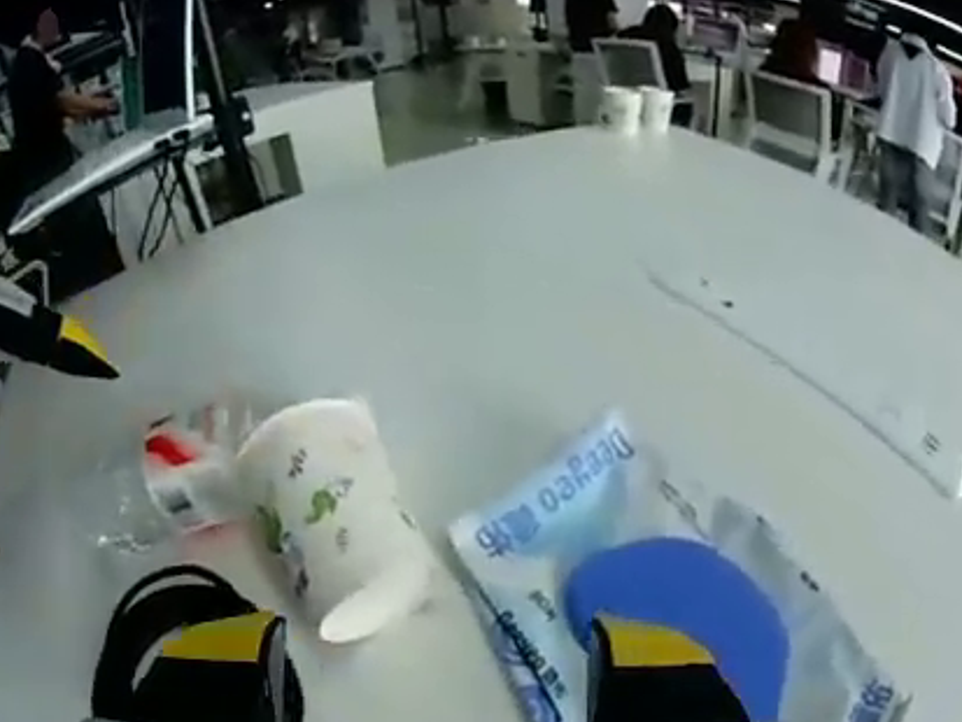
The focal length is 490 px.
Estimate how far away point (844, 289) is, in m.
0.339
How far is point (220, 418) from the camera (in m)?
0.218
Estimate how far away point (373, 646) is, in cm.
18.8
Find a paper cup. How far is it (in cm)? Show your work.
Position in the image: (315, 466)
Opposite edges: (271, 546), (397, 491)
Size in pixels = sqrt((397 - 271)**2 + (546 - 491)**2) = 137 px
Real size ~ 5.3 cm
Distance = focal length * real size / size in pixels = 490 * 5.3 / 137 = 19.0 cm
